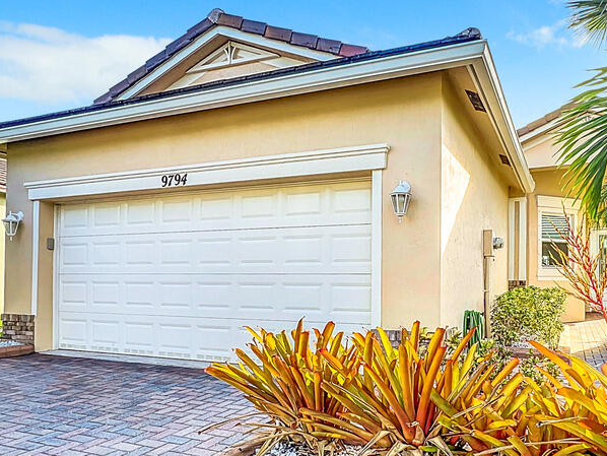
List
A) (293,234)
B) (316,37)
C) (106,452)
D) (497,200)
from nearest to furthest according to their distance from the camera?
(106,452) < (293,234) < (316,37) < (497,200)

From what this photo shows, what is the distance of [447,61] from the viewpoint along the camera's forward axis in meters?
5.86

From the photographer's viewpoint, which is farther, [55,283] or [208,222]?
[55,283]

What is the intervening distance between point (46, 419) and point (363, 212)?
4.32 meters

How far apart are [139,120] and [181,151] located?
88cm

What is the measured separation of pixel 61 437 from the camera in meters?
4.89

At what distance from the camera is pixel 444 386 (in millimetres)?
3177

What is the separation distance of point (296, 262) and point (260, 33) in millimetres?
4820

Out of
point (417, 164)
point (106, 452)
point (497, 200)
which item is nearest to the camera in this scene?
point (106, 452)

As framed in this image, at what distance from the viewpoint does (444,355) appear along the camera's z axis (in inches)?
132

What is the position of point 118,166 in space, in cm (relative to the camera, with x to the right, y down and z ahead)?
(-290, -96, 897)

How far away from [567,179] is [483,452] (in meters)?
2.51

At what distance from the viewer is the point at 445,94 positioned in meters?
6.47

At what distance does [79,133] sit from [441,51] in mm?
6375

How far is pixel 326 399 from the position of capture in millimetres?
3778

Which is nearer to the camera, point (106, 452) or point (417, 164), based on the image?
point (106, 452)

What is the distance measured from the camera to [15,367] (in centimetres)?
866

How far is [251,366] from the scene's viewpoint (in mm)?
4133

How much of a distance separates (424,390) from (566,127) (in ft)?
7.83

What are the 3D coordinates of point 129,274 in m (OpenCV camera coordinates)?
(-2.79, 0.81, 8.97)

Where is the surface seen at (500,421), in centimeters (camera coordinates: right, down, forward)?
(115, 113, 278)

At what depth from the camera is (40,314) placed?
9.72m
